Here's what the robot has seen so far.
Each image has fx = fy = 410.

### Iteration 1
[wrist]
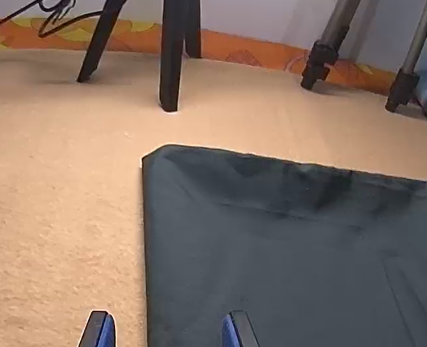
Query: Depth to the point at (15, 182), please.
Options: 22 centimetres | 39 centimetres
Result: 22 centimetres
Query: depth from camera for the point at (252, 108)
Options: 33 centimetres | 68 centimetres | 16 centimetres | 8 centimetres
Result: 33 centimetres
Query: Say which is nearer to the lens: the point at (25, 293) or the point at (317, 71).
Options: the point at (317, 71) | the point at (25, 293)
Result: the point at (25, 293)

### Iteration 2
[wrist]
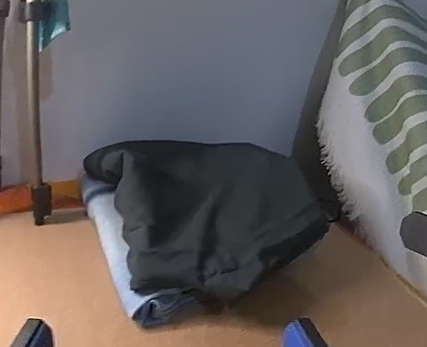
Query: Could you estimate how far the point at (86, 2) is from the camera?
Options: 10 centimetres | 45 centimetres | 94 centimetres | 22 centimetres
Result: 45 centimetres
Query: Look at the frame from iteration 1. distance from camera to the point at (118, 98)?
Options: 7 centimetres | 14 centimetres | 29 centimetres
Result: 29 centimetres
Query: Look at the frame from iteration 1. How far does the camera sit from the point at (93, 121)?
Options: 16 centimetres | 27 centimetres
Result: 27 centimetres
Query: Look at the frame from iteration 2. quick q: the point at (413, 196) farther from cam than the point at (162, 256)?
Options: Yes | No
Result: Yes
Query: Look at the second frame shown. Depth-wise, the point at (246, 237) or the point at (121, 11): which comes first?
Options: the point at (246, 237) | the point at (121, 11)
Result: the point at (246, 237)
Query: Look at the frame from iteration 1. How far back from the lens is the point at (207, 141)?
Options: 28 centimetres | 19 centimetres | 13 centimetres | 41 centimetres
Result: 28 centimetres
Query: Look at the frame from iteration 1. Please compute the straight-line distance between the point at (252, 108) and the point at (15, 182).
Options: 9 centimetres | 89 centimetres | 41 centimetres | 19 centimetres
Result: 19 centimetres
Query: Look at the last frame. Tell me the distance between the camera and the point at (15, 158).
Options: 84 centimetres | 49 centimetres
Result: 49 centimetres
